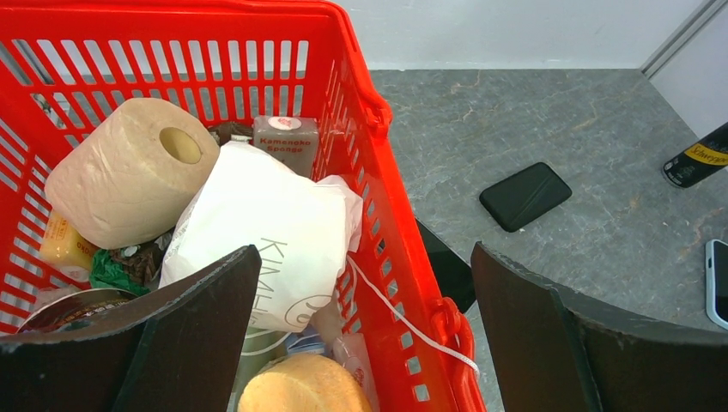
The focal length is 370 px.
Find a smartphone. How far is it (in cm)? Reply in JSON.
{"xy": [451, 269], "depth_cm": 48.0}
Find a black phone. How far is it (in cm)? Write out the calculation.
Location: (531, 190)
Edge pixels: (512, 175), (538, 216)
Size in the image = √((538 − 512)² + (216 − 175)²) = 49 px
Real size ≈ 7.5 cm
Depth = focal length × real size / size in the image = 370 × 7.5 / 49 = 56.6 cm
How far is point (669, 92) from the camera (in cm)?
83.1
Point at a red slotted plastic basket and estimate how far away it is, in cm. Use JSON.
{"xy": [239, 59], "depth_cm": 35.3}
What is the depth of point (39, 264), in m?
0.326
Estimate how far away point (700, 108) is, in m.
0.781
